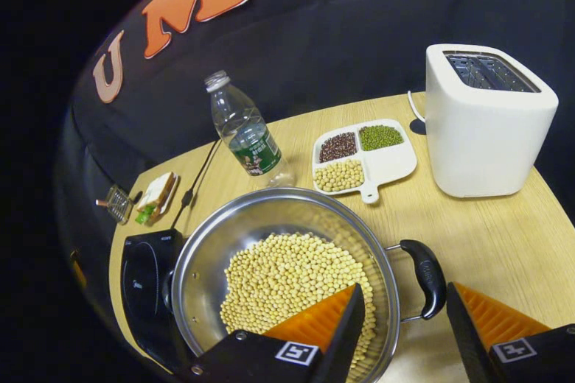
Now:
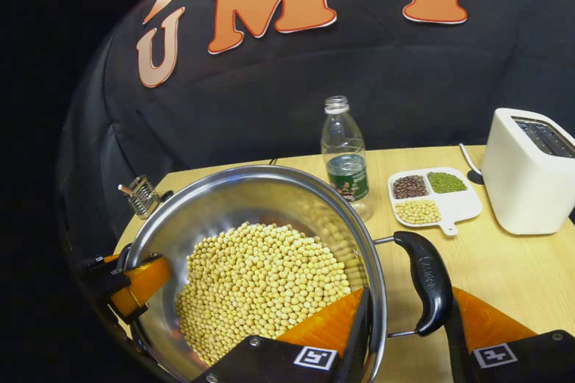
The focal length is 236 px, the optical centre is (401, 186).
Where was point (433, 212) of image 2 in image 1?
[354, 175]
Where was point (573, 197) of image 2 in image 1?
[533, 143]
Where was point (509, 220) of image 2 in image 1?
[446, 178]
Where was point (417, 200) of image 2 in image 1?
[340, 162]
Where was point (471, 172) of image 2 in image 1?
[415, 121]
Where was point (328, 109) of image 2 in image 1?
[208, 87]
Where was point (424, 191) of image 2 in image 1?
[352, 150]
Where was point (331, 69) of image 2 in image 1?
[255, 40]
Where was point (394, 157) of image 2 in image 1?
[330, 116]
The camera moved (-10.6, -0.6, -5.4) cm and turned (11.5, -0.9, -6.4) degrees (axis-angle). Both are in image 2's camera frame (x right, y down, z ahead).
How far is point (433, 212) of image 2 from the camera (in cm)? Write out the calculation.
Same point in image 1: (354, 175)
Lens distortion: small
Corrected for the turn = (354, 175) rotated by (-11.5, 0.9, 6.4) degrees = (356, 217)
Disparity in x = 356 − 433 = -77 px
Pixels from centre = 356 − 401 = -45 px
Depth = (focal length × move right − pixels from centre × move ahead) / disparity = (236 × (-10.6) − (-45) × (-5.4)) / (-77) = (-2501.6 − 243) / (-77) = -2744.6 / (-77) = 35.6 cm
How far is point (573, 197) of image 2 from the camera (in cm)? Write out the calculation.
Same point in image 1: (533, 143)
Lens distortion: too large to triangulate
Depth by eye ≈ 27.1 cm
